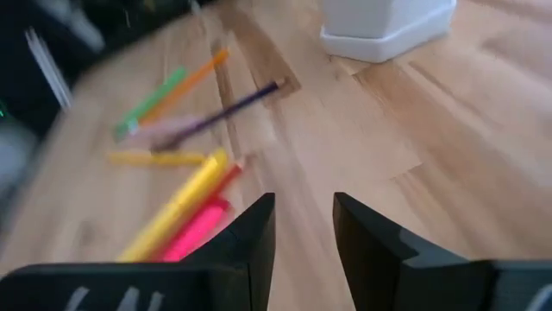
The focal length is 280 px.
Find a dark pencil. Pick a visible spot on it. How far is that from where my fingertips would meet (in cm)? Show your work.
Where the fingertips would meet: at (307, 203), depth ≈ 10.9 cm
Dark pencil: at (169, 145), depth ≈ 31.2 cm
Forward = object depth - fingertip depth = 31.2 - 10.9 = 20.3 cm
Right of the fingertips ≈ -13.5 cm
Down from the fingertips ≈ -3.0 cm
Distance = √(forward² + right² + down²) = √(20.3² + (-13.5)² + (-3.0)²) = 24.6 cm
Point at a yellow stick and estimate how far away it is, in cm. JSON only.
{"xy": [178, 210], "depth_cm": 23.9}
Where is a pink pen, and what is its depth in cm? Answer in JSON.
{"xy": [188, 238], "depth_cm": 20.7}
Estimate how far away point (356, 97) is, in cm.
24.4
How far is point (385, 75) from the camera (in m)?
0.245
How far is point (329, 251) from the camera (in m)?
0.172
